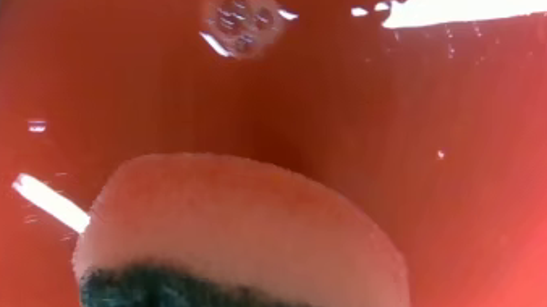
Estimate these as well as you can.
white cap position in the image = Not in view.
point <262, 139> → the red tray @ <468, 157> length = 44 mm.
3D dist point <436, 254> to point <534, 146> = 32 mm.
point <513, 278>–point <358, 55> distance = 66 mm.
